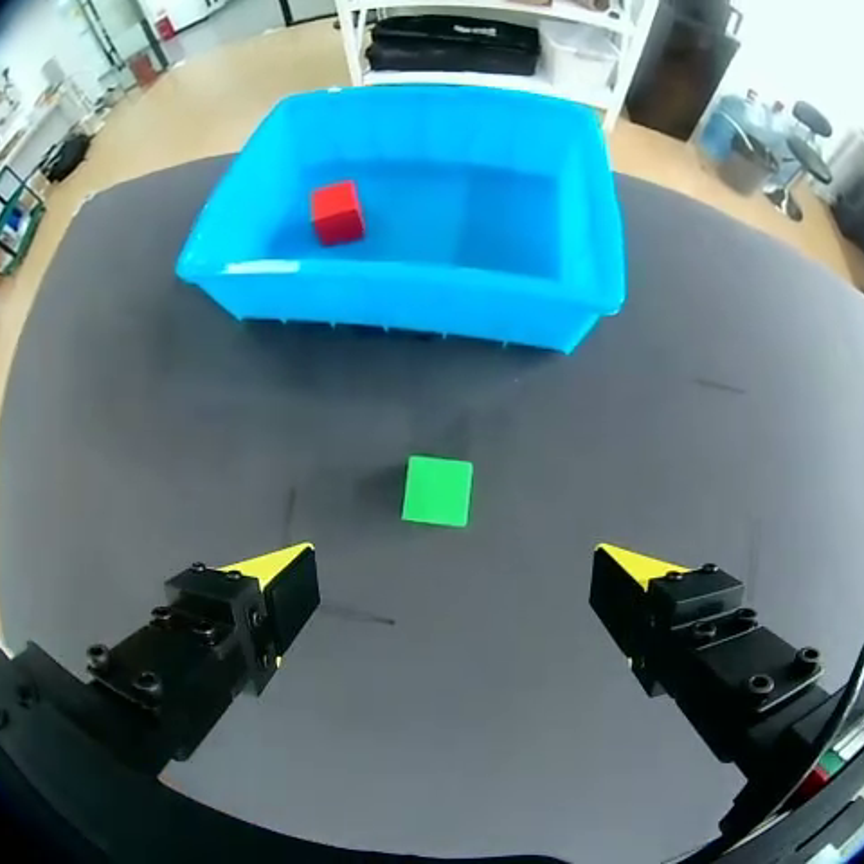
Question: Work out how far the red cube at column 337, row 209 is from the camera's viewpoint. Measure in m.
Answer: Roughly 0.200 m from the viewpoint.

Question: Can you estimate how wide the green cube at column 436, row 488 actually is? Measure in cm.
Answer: I'd estimate 3.0 cm.

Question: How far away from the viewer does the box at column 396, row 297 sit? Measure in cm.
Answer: Depth: 17.5 cm.

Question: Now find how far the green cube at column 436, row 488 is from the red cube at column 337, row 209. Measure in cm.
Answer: About 17.6 cm, straight-line.

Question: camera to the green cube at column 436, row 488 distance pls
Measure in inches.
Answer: Maybe 6.8 in.

